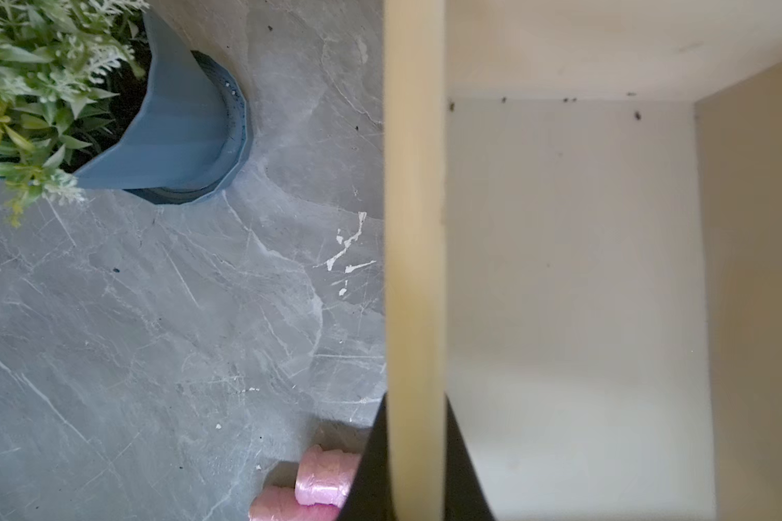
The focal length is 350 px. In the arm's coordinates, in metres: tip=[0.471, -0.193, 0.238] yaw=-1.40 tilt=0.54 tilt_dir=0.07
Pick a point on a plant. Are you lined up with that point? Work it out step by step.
Plant: at (24, 30)
Spot straight below the gripper: (409, 411)
Offset right in the picture: about -0.171 m
Offset up in the picture: about 0.133 m
Picture right, in the arm's axes = (cos(yaw), sin(yaw)) = (cos(-1.40), sin(-1.40)) = (0.170, -0.985)
Picture up, in the arm's axes = (-sin(yaw), cos(yaw)) = (0.985, 0.170)
Move = offset right * picture right + offset up * picture up = -0.171 * (0.170, -0.985) + 0.133 * (0.985, 0.170) = (0.102, 0.191) m
New position = tip + move = (0.471, -0.193) + (0.102, 0.191) = (0.573, -0.002) m
Distance to move = sqrt(0.102^2 + 0.191^2) = 0.217 m
Lined up (within 0.02 m)? 0.217 >= 0.02, so no
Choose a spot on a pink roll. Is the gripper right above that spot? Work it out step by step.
Pink roll: at (328, 470)
Spot straight below the gripper: (409, 411)
Offset right in the picture: about -0.053 m
Offset up in the picture: about -0.132 m
Picture right, in the arm's axes = (cos(yaw), sin(yaw)) = (cos(-1.40), sin(-1.40)) = (0.170, -0.985)
Picture up, in the arm's axes = (-sin(yaw), cos(yaw)) = (0.985, 0.170)
Move = offset right * picture right + offset up * picture up = -0.053 * (0.170, -0.985) + (-0.132) * (0.985, 0.170) = (-0.139, 0.030) m
New position = tip + move = (0.471, -0.193) + (-0.139, 0.030) = (0.332, -0.163) m
Distance to move = sqrt((-0.139)^2 + 0.030^2) = 0.142 m
Lined up (within 0.02 m)? 0.142 >= 0.02, so no
